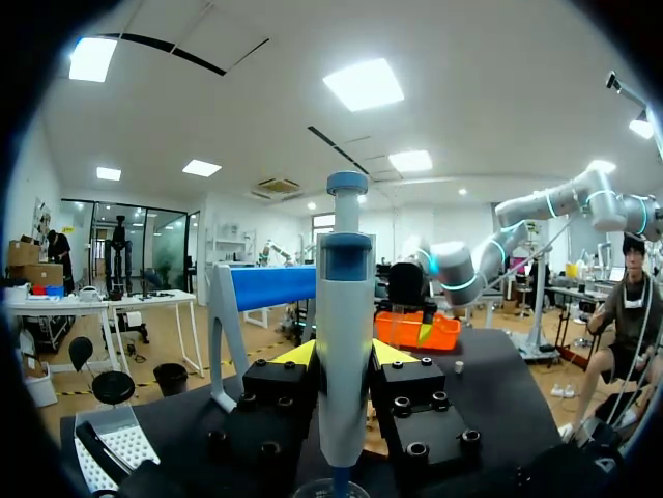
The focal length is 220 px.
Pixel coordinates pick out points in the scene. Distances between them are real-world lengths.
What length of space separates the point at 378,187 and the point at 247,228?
3.260m

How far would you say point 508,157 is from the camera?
2.427m

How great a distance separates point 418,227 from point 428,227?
0.892ft

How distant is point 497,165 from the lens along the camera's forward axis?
2.779 metres

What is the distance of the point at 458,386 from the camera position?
1.277 ft

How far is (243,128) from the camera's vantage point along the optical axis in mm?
2136

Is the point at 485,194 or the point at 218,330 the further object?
the point at 485,194

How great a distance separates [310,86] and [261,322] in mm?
3199

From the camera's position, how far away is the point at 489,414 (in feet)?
0.864

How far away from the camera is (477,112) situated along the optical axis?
5.498ft

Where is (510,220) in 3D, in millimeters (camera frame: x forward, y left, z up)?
(607, -596, 139)

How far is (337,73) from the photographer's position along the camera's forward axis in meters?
1.349

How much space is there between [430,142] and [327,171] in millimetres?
1868

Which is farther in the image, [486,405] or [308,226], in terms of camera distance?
[308,226]

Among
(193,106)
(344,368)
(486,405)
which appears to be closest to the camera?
(344,368)

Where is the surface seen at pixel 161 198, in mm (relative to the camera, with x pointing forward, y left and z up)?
(4066, 4669, 1568)

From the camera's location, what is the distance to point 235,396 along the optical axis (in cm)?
34.9
